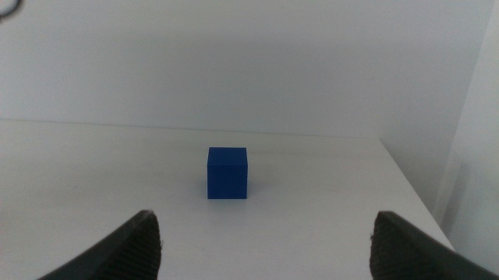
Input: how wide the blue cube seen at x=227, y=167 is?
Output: 4.9 cm.
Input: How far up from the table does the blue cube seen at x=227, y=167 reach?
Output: 5.3 cm.
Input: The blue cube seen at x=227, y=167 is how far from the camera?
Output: 43.1 cm.
